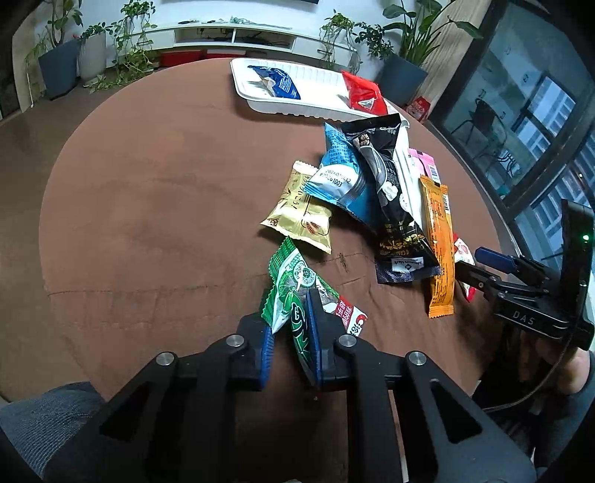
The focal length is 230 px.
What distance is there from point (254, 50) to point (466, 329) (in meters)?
2.391

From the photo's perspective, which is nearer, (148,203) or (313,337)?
(313,337)

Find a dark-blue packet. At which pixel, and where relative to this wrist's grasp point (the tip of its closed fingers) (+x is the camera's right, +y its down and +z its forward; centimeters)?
(276, 82), offset (-2.9, -26.9, 15.4)

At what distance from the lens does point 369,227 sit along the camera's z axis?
20.4 centimetres

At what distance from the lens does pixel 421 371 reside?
6.0cm

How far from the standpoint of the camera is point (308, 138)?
0.925 feet

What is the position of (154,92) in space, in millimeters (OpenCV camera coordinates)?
(-238, -249, 276)

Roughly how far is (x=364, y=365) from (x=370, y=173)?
16.8 centimetres

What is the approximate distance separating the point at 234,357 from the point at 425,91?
3.343m

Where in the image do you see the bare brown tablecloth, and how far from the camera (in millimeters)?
(167, 185), 188 millimeters

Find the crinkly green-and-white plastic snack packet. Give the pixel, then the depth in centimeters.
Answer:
(294, 282), 12.4 centimeters

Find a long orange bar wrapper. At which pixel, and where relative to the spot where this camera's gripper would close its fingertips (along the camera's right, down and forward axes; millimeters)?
(439, 238), offset (134, -36, 55)

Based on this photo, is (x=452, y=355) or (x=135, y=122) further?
(x=135, y=122)

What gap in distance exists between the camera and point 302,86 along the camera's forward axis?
0.370 meters

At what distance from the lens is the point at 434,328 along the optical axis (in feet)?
0.598

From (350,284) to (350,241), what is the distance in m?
0.042

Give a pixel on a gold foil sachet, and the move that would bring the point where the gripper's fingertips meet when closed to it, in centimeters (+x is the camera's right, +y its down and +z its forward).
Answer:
(300,212), offset (0.4, -5.7, 5.4)

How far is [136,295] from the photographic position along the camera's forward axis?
0.132 meters

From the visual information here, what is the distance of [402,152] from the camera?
0.198m

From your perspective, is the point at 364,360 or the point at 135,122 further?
the point at 135,122

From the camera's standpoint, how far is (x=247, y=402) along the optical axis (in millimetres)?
118

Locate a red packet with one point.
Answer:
[363, 92]

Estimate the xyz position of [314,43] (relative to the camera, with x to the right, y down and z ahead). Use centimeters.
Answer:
(17.7, -188.0, 160.9)
